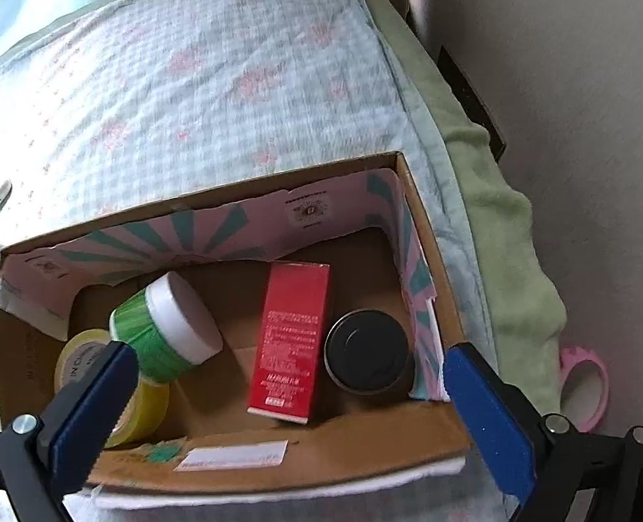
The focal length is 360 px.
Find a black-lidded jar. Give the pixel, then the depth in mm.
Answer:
(368, 350), 215 mm

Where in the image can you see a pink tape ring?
(582,389)

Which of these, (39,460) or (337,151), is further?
(337,151)

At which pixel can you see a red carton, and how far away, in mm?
[291,342], 225 mm

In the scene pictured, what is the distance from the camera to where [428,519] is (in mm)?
212

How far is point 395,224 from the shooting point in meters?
0.237

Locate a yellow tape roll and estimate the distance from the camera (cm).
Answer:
(77, 356), 23.9 cm

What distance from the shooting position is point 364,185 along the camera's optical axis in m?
0.218

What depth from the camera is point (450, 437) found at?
0.516 feet

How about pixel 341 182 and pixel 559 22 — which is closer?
pixel 341 182

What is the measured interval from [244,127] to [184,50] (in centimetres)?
17.0

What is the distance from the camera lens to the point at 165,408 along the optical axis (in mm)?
250

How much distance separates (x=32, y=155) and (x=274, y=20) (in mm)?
370

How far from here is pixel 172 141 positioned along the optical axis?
1.082 feet

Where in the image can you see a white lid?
(165, 327)

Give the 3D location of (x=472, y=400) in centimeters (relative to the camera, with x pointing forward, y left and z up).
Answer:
(9.5, -4.5, -4.2)

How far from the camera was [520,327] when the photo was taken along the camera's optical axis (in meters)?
0.263

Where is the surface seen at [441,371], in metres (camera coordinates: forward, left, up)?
(0.177, -0.064, -0.059)

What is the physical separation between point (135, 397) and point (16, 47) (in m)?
0.778

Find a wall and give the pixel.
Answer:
(612, 48)

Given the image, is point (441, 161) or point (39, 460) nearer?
point (39, 460)

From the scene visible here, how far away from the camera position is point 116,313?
219 millimetres

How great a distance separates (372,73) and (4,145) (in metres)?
0.532
